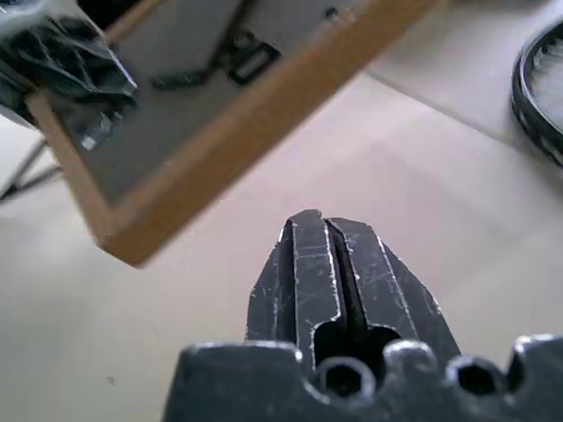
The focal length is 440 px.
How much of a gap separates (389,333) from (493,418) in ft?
0.060

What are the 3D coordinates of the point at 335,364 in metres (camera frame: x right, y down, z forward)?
(0.008, 0.022, 0.062)

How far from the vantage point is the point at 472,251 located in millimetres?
205

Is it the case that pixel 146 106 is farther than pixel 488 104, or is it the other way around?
pixel 488 104

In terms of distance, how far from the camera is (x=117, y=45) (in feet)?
0.790

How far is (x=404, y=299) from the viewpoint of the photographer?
6.9 centimetres

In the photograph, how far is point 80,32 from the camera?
244mm

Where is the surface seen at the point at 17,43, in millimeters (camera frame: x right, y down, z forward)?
(-134, -85, 224)

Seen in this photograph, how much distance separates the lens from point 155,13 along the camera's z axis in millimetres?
236

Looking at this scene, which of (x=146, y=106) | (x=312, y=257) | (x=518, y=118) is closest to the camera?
(x=312, y=257)

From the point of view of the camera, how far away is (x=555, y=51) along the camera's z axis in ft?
0.880

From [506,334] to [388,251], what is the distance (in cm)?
12.4

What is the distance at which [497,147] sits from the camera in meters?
0.247

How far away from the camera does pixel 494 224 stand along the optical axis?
212 millimetres

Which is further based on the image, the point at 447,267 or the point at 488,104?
the point at 488,104

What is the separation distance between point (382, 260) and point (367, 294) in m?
0.010

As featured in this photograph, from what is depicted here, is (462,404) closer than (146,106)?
Yes

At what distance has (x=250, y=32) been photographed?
0.174 meters

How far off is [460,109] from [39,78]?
0.813ft

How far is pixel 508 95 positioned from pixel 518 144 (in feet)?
0.150

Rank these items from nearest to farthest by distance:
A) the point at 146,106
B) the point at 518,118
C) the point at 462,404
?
the point at 462,404 → the point at 146,106 → the point at 518,118

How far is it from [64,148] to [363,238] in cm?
16.7

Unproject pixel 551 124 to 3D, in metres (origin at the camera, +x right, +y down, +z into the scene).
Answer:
(0.141, -0.045, 0.223)
